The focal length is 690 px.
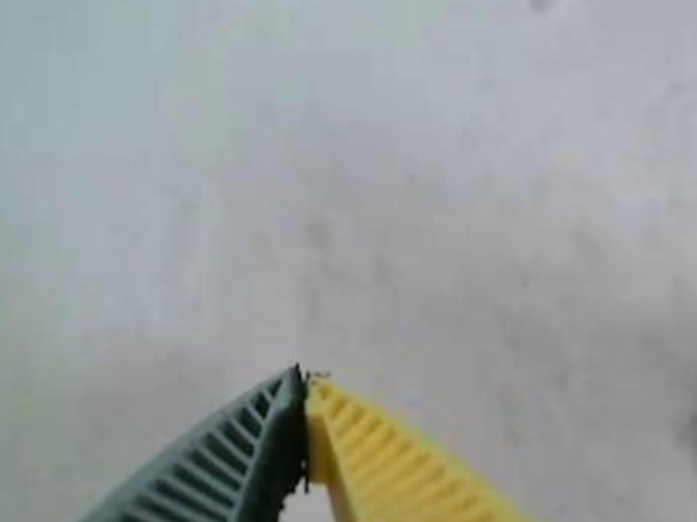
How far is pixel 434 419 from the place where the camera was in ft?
0.596

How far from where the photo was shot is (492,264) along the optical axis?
199mm

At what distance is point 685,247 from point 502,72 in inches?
3.20

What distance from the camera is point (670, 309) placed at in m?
0.190

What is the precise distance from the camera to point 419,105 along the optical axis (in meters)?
0.227

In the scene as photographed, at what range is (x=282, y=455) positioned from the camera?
0.362 ft

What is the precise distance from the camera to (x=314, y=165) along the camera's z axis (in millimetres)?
221

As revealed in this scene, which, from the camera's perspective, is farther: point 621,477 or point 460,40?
point 460,40

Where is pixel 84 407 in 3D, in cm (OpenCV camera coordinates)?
(-7.3, 4.1, 19.2)

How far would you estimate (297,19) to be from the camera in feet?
0.820

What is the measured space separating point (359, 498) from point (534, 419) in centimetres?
9.4

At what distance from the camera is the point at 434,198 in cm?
21.1

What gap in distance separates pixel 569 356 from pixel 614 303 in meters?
0.021

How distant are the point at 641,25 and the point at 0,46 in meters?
0.231

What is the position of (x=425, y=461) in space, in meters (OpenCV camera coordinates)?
(0.011, 0.030, 0.103)

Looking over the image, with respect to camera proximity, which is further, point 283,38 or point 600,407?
point 283,38

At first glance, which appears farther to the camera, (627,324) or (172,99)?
(172,99)

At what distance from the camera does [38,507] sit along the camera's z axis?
0.595 ft

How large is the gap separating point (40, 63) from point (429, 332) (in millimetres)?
175

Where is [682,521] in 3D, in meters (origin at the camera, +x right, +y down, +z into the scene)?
(0.081, 0.063, 0.167)

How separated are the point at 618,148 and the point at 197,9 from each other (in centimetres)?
15.9
